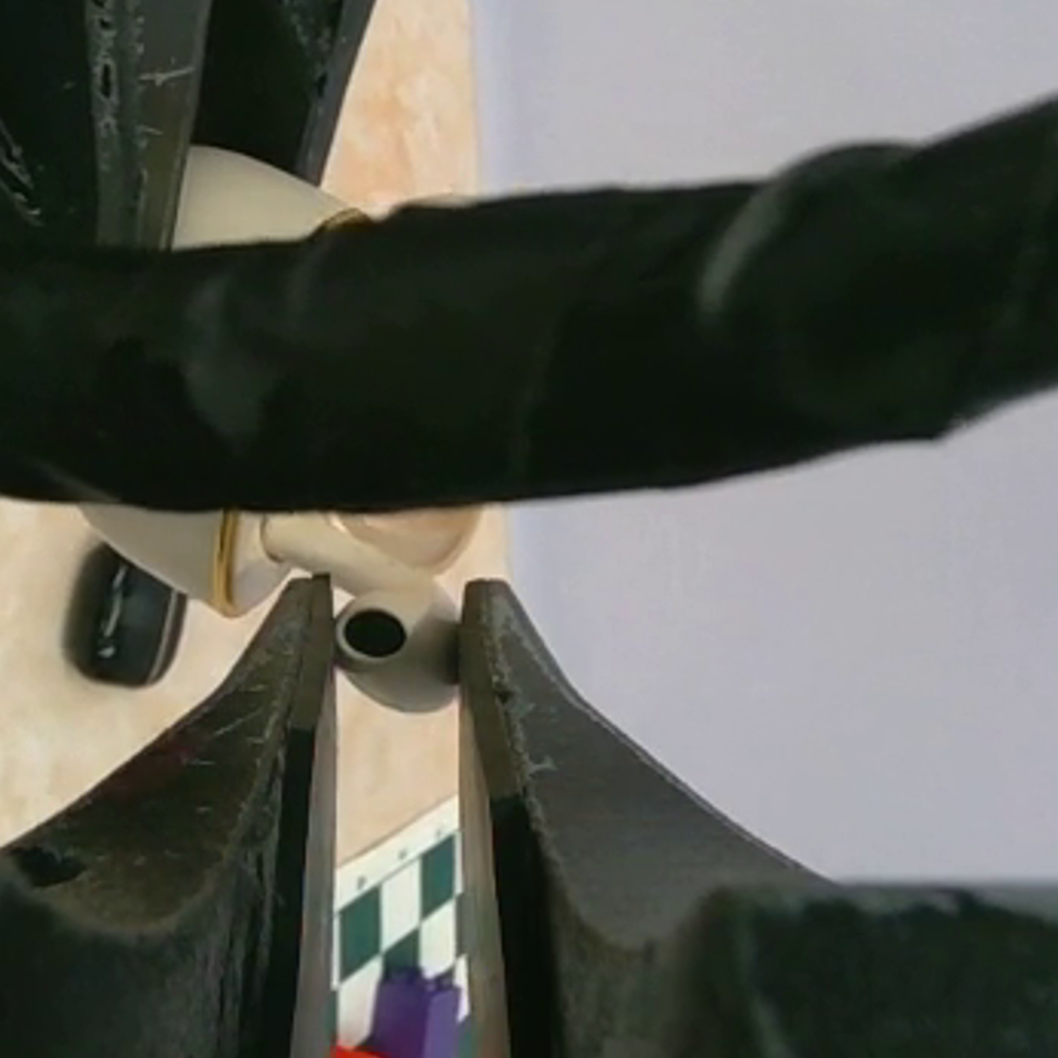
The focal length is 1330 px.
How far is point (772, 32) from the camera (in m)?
0.653
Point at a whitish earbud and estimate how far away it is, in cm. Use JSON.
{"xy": [399, 619], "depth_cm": 13.8}
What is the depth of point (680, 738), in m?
0.759
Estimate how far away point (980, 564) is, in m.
0.658
